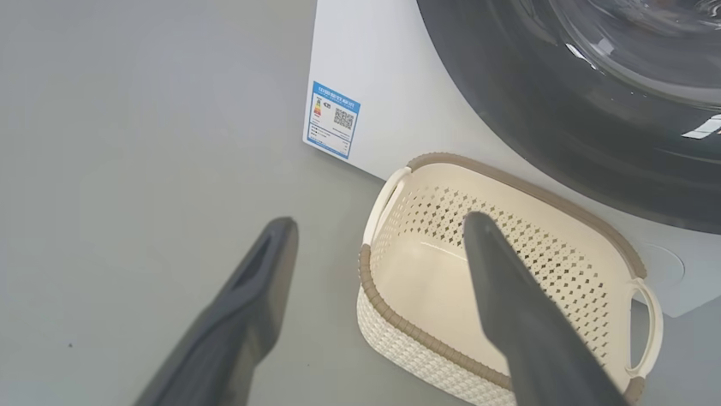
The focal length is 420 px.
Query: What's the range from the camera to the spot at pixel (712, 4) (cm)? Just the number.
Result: 27.0
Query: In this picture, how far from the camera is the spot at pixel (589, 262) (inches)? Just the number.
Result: 17.0
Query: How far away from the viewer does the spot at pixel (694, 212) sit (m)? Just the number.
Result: 0.317
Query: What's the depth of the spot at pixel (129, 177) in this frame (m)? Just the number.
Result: 0.464
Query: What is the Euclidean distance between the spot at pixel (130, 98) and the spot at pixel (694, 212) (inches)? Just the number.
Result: 23.7
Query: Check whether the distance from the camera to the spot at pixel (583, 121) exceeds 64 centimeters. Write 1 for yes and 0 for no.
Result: 0
